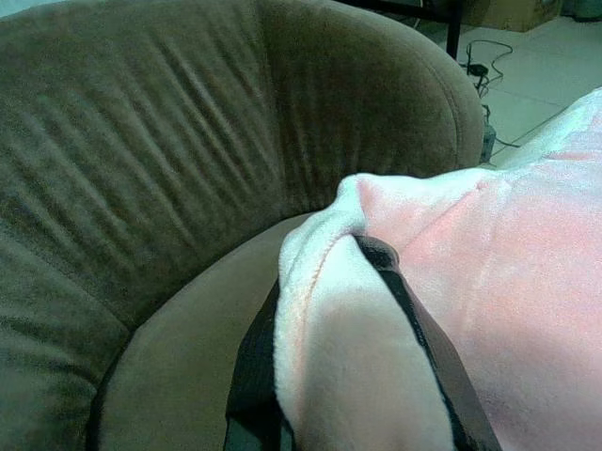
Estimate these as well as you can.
Q: what is distance of the surface at x=344, y=236 to the camera
1: 7.4 centimetres
2: 3.5 centimetres
3: 0.8 centimetres
4: 1.6 centimetres
A: 1
Q: Is the surface at x=344, y=163 or is the surface at x=32, y=48 the farther one from the camera?
1: the surface at x=344, y=163
2: the surface at x=32, y=48
A: 1
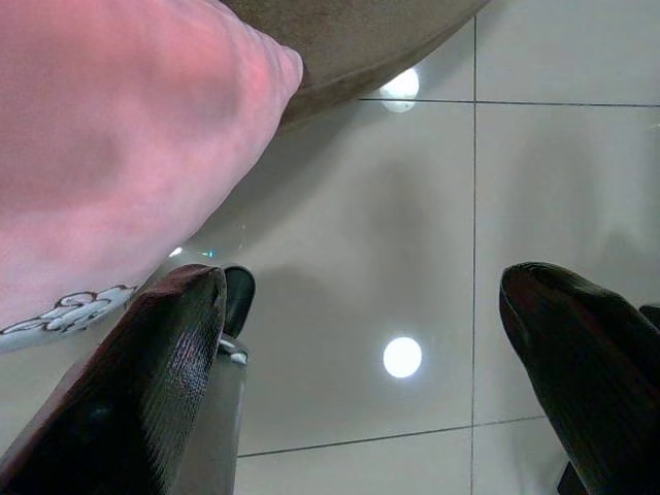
Q: what is distance of the surface at x=327, y=243 to the camera
1: 218.5 centimetres
2: 36.3 centimetres
3: 66.1 centimetres
4: 120.2 centimetres
A: 3
Q: Is the surface at x=441, y=122 or is the surface at x=585, y=354 the farther one from the camera?
1: the surface at x=585, y=354
2: the surface at x=441, y=122
A: 2
